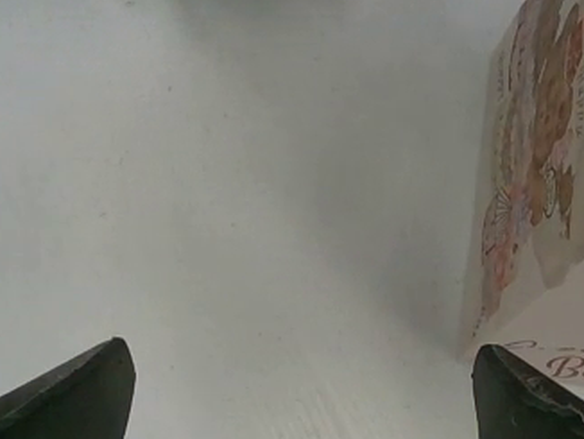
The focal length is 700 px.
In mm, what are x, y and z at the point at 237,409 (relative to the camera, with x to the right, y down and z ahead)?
(-28, 99, 360)

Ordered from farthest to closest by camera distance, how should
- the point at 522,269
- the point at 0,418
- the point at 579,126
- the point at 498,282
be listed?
the point at 498,282 > the point at 522,269 > the point at 579,126 > the point at 0,418

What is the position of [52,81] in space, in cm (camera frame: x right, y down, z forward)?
(-14.1, -8.1, 43.3)

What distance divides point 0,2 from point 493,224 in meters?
0.327

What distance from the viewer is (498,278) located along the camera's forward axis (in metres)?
0.324

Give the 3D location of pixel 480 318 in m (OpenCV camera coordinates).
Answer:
(0.096, 0.050, 0.349)

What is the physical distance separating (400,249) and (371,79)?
115 mm

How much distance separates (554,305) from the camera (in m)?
0.265

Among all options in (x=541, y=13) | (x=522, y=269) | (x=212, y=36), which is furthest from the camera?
(x=212, y=36)

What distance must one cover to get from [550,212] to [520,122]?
0.306 feet

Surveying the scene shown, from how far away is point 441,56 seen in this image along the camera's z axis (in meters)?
0.459

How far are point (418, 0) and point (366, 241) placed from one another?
0.178 m

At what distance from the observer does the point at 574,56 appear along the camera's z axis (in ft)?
0.868

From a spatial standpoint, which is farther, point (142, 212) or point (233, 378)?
point (142, 212)

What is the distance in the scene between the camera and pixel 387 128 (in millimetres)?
435

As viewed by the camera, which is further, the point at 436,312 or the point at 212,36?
the point at 212,36

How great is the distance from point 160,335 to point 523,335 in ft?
0.613

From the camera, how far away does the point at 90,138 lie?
419 mm

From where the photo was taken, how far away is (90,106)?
42.8cm

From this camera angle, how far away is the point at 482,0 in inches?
18.90

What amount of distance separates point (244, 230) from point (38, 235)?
4.43 inches

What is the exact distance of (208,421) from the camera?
35.7 cm

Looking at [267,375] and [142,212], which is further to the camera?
[142,212]
